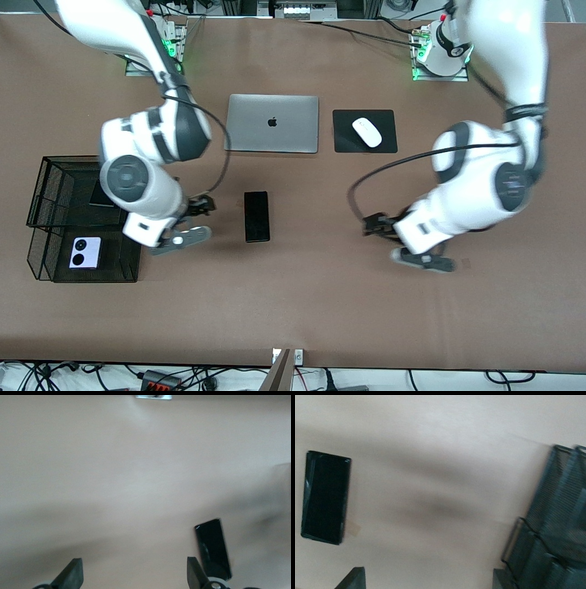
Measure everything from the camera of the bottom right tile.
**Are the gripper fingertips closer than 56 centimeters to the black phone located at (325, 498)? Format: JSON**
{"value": true}

